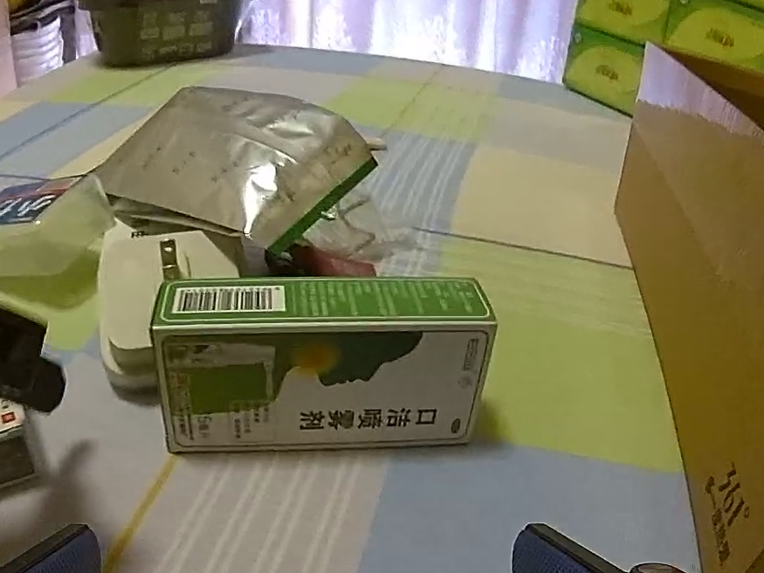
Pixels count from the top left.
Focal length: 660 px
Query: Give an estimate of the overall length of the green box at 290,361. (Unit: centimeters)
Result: 11.4cm
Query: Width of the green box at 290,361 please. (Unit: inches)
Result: 2.4in
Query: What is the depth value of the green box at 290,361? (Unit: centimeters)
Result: 21.7cm
